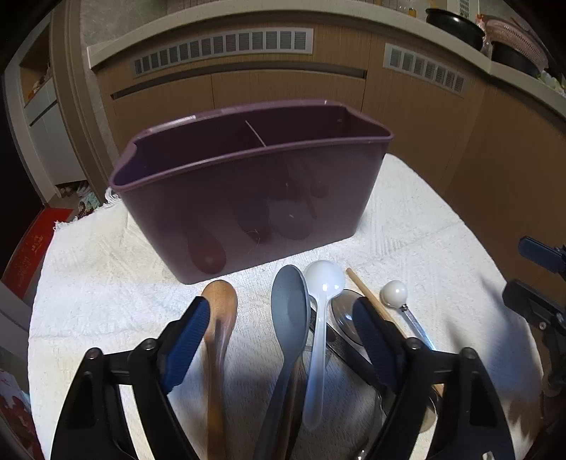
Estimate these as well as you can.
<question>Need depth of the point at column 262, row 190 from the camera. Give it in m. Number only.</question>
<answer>0.128</answer>
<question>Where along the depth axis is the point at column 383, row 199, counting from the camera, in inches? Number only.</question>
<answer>9.7</answer>
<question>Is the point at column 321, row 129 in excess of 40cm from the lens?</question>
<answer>No.</answer>
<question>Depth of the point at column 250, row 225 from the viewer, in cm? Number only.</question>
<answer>14.8</answer>
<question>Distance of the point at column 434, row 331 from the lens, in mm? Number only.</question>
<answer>141</answer>
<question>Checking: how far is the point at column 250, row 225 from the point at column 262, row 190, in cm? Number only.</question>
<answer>3.0</answer>
